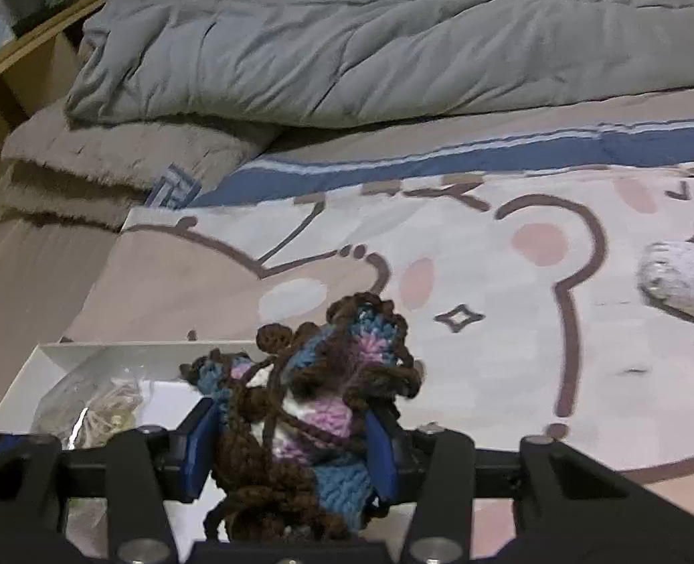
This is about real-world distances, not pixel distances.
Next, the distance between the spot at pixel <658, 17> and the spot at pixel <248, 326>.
60.4 centimetres
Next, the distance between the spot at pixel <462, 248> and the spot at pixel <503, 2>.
38.6 centimetres
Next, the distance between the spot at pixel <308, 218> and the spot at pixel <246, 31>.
31.0 centimetres
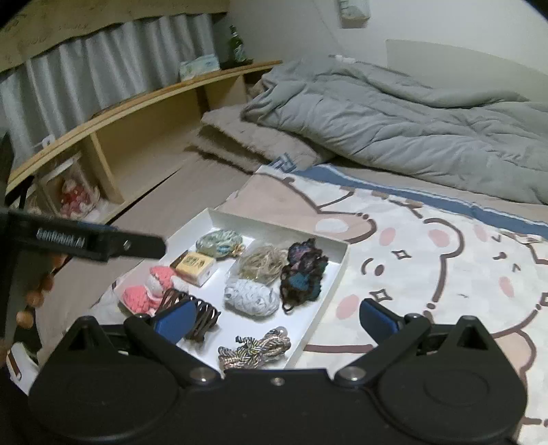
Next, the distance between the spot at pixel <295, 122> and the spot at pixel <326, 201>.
28.5 centimetres
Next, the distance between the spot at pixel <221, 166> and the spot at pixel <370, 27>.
93.6 centimetres
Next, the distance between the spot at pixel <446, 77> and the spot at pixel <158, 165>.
125.3 centimetres
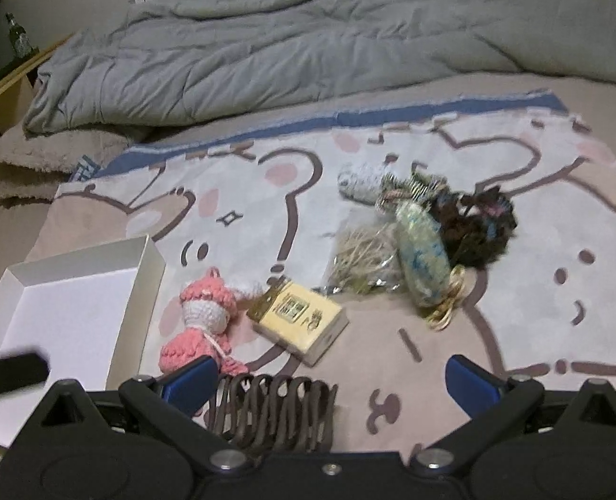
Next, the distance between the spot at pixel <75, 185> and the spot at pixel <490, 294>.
68.5 centimetres
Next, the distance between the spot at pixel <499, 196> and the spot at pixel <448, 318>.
14.1 centimetres
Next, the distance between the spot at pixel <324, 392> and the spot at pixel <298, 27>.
75.9 centimetres
